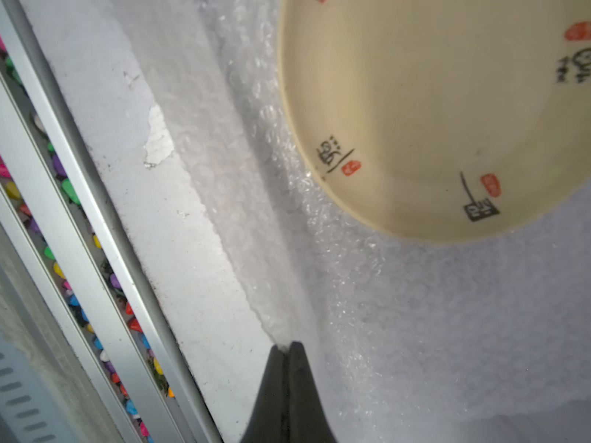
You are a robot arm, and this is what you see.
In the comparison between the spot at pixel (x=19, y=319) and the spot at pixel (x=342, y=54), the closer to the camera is the spot at pixel (x=342, y=54).
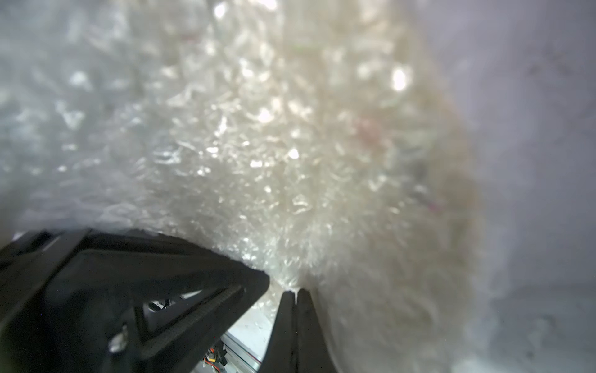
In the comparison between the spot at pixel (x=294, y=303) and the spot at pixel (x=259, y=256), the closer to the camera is the spot at pixel (x=294, y=303).
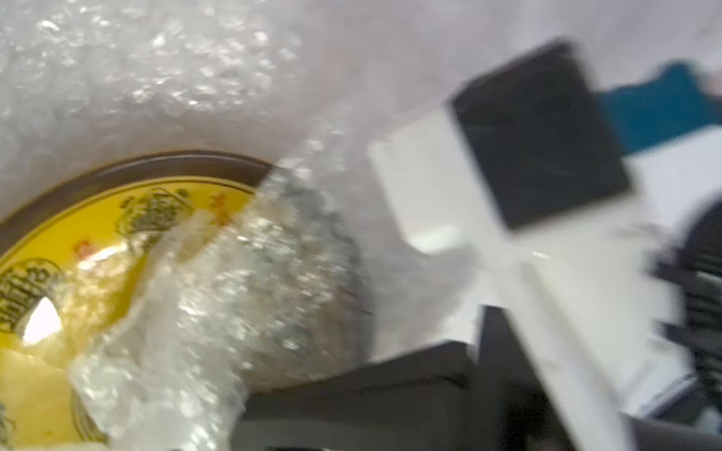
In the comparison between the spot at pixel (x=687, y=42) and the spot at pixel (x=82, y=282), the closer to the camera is the spot at pixel (x=82, y=282).
